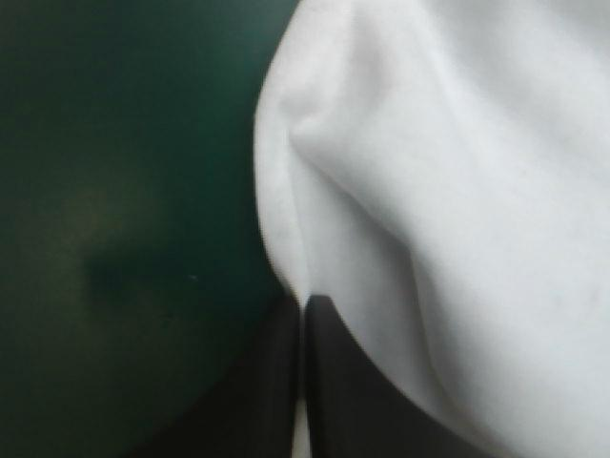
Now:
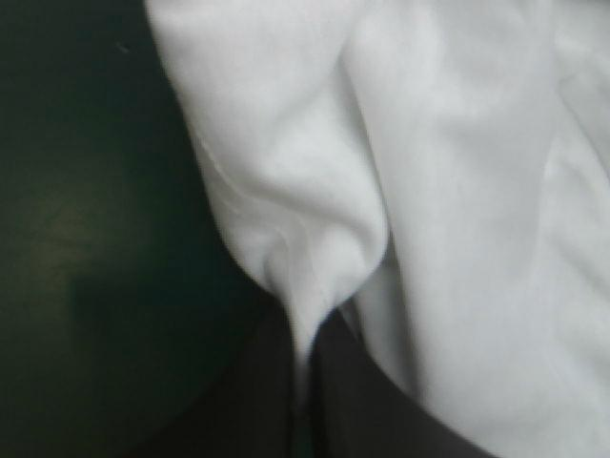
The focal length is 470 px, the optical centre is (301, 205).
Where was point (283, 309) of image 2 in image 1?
on the gripper
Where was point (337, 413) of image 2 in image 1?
on the gripper
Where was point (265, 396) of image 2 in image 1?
on the gripper
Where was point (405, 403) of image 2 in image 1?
on the gripper
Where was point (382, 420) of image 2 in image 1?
on the gripper
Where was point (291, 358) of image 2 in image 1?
on the gripper
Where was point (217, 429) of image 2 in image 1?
on the gripper
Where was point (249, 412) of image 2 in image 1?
on the gripper
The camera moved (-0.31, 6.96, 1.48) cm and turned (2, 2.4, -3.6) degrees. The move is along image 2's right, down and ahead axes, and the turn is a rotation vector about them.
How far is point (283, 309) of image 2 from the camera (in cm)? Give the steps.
Match in image 1: it moves with the camera, so can't triangulate
Depth ≈ 10.5 cm
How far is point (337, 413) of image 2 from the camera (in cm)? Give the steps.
Match in image 1: it moves with the camera, so can't triangulate
Depth ≈ 6.8 cm
